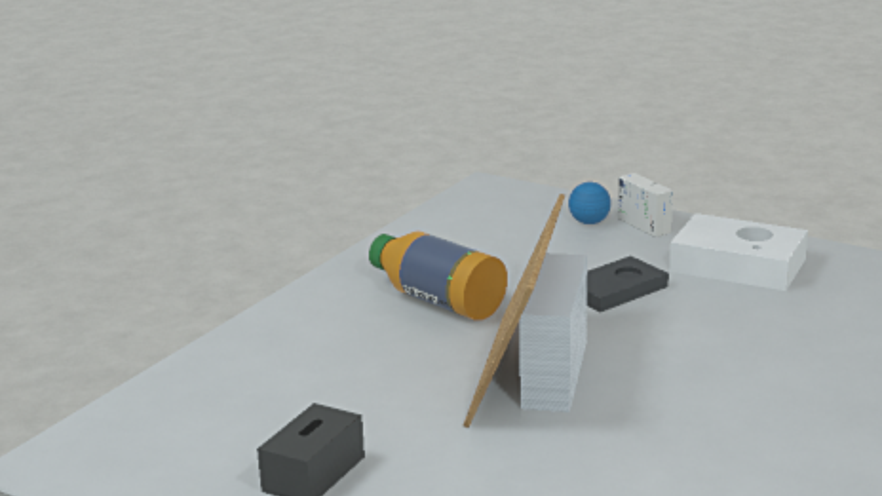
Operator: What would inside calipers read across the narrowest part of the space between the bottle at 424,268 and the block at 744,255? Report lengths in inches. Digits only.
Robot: 6
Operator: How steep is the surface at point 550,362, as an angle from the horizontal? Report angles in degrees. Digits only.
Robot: 90
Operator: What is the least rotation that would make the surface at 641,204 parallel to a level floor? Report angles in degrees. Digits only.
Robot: 90
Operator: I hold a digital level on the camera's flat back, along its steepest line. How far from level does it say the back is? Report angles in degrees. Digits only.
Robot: 66
